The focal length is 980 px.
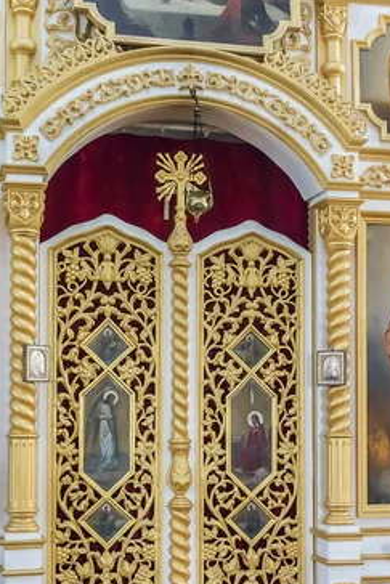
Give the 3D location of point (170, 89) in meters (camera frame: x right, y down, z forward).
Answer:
(-0.13, -1.05, 5.16)

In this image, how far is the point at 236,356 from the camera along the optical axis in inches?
215

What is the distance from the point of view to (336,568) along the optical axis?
5102 millimetres

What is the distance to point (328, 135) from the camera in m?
5.33

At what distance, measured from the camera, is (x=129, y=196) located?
543 centimetres

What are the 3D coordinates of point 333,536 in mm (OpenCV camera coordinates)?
(733, 1297, 5118)

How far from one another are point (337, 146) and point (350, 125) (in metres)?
0.13

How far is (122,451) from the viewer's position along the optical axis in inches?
208

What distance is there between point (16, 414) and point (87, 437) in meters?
0.49

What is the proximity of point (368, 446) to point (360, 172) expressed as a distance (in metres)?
1.53

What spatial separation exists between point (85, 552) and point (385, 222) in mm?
2478

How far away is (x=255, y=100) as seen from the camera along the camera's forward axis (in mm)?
5267

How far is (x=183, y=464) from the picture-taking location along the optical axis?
528 centimetres

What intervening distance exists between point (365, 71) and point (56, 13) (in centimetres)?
175

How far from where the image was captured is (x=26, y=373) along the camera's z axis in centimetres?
488

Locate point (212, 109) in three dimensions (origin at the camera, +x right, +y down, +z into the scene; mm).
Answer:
(93, -962, 5273)

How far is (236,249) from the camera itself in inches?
218

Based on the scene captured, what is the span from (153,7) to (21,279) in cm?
161
